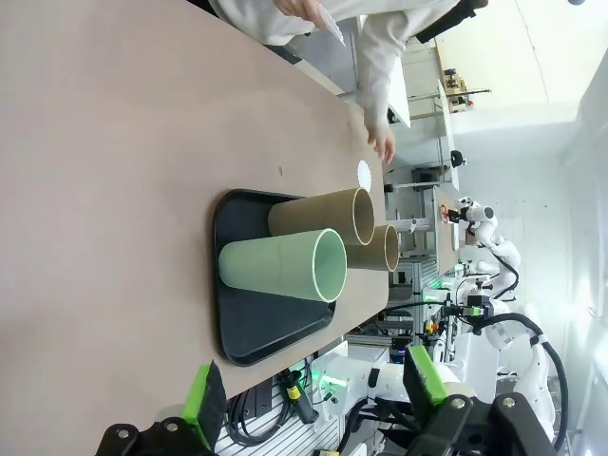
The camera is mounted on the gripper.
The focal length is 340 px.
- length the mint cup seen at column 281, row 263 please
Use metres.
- Around 0.172 metres.
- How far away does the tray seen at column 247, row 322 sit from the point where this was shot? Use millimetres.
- Around 504 millimetres.
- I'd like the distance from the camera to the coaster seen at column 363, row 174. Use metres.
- Around 0.950 metres.
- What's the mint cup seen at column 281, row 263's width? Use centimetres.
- Around 7.3 centimetres.
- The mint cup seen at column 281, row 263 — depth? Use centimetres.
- Around 39.4 centimetres.
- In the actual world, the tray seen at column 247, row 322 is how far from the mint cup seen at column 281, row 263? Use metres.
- Around 0.160 metres.
